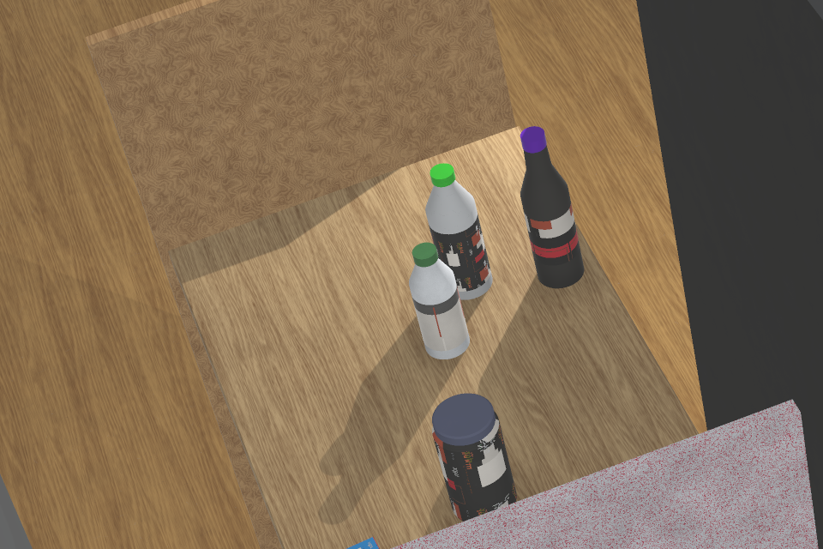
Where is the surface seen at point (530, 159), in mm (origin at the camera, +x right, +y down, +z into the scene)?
(144, -140, 3224)

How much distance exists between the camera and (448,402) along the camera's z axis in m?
3.02

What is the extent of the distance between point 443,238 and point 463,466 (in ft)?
1.29

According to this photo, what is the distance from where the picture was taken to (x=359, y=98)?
3574 mm

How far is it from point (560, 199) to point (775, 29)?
1.421 feet

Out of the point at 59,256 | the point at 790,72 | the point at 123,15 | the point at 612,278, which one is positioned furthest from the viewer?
the point at 123,15

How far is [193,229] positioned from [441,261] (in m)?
0.45

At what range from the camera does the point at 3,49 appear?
5573mm

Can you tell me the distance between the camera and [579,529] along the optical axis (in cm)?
263.3

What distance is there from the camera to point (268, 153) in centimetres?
358.5

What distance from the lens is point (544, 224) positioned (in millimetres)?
3273

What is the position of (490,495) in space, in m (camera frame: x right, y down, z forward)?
(0.091, 0.253, 3.040)

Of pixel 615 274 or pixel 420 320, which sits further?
pixel 615 274

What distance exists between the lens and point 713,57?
127.59 inches

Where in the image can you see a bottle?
(549,215)

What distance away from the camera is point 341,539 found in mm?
3104

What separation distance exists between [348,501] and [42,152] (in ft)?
7.55

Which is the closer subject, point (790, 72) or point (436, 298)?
point (790, 72)
